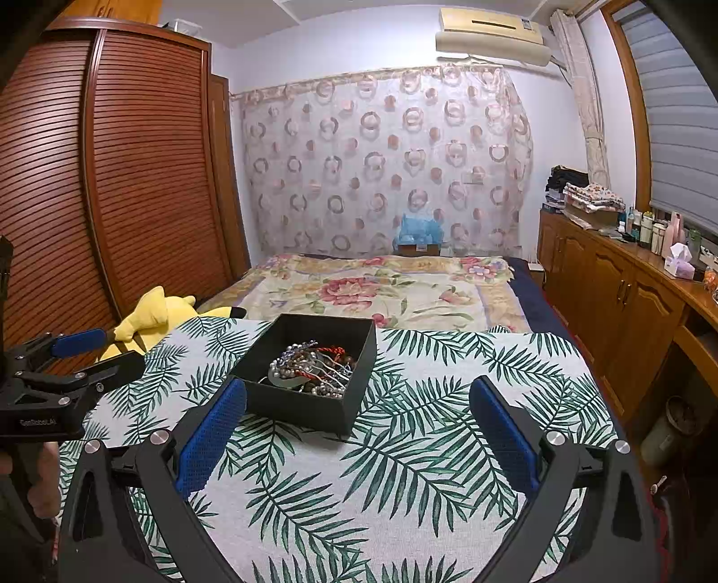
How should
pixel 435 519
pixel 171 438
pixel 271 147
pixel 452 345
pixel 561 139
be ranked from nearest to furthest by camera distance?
pixel 171 438
pixel 435 519
pixel 452 345
pixel 561 139
pixel 271 147

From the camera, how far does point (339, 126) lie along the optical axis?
1.793 m

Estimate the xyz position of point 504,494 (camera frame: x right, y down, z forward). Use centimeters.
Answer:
(12.2, 16.0, 16.5)

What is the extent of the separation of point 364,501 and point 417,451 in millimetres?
68

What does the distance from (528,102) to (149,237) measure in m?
2.508

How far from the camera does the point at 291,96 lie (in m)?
1.721

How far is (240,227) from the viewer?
2.253 metres

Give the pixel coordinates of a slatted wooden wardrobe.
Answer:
(134, 170)

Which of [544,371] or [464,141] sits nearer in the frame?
[544,371]

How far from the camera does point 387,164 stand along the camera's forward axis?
1.880 metres

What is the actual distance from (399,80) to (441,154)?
0.664m

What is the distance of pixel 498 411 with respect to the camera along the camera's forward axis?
84mm

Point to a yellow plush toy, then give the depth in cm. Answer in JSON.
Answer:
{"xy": [157, 315], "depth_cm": 62.8}

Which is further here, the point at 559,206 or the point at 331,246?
the point at 331,246

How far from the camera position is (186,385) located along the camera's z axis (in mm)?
319

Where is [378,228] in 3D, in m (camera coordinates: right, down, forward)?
(0.158, -0.579, 2.117)

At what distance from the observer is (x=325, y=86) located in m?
1.650

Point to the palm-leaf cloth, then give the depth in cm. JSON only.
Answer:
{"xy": [404, 471], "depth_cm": 20.7}

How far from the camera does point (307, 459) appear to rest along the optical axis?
225 mm

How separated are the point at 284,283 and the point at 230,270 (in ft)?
1.234

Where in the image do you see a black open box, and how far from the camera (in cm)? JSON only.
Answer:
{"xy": [310, 405], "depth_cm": 23.3}
